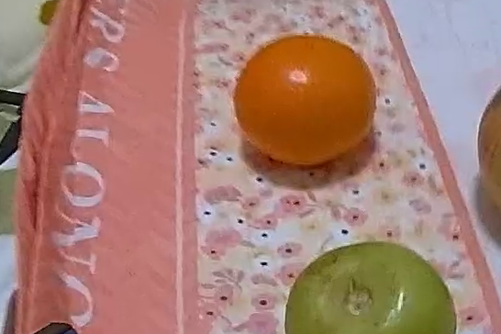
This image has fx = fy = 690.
**Question:** If y counts upward from the bottom of the image, does min(y of the orange seen at [303, 94], y of the green apple seen at [369, 314]) equal the y of the orange seen at [303, 94]?
**Answer:** no

**Question:** Moving sideways, through which edge could the green apple seen at [369, 314] leave the frame only after the longer trip: left or right?
**Answer:** left

